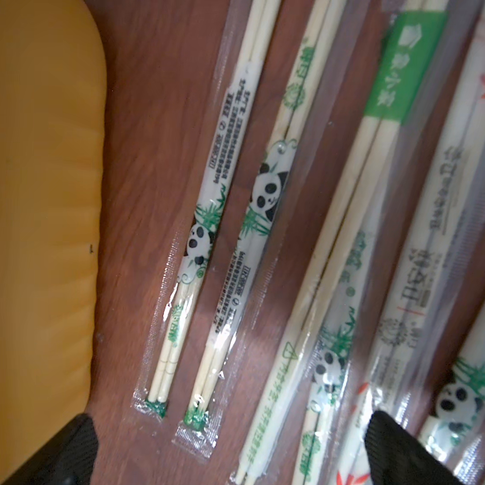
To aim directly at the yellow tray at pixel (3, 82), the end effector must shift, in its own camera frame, up.
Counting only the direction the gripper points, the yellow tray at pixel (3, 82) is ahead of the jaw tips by 1.5 inches.
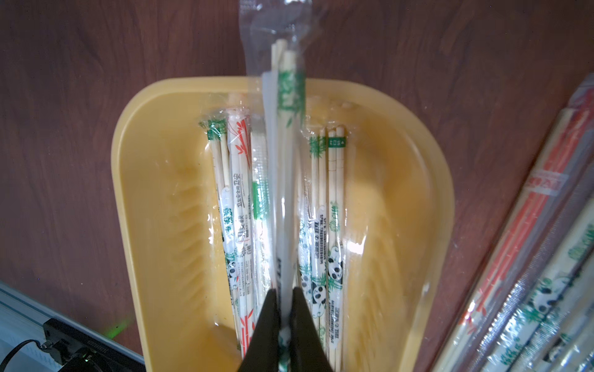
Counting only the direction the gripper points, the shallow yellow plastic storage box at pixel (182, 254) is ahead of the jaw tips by 2.4 inches.
